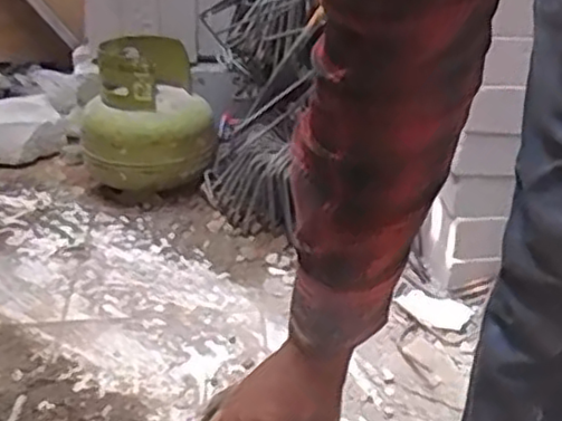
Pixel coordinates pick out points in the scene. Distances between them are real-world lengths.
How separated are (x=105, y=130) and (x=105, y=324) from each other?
1.467ft

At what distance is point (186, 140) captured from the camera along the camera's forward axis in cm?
155.5

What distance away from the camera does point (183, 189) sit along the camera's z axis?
63.11 inches

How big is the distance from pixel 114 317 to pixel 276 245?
327mm

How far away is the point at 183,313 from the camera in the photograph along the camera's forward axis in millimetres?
1263

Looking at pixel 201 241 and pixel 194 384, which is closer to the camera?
pixel 194 384

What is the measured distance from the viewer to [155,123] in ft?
5.06

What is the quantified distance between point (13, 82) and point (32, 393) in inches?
54.49

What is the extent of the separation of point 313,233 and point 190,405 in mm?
666

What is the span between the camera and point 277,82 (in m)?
1.34

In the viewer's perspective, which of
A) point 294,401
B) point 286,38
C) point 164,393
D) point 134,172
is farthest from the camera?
point 134,172

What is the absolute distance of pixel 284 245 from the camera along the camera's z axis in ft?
4.64

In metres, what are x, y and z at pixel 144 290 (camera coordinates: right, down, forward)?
(-0.229, 0.135, 1.321)

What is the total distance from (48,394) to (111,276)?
31.2cm

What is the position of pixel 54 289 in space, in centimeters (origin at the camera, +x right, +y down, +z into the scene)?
(-38.2, 13.3, 133.5)

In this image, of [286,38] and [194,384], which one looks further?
[286,38]

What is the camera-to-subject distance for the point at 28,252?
144.5cm

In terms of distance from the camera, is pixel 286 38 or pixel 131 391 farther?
pixel 286 38

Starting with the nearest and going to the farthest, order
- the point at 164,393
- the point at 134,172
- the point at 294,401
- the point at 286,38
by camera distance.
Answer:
1. the point at 294,401
2. the point at 164,393
3. the point at 286,38
4. the point at 134,172

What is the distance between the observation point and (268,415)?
1.667 feet

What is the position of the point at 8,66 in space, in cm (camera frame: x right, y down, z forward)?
(-83.5, -44.9, 238.6)

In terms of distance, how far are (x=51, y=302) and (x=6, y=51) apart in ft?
4.55

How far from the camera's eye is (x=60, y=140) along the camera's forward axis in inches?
73.35
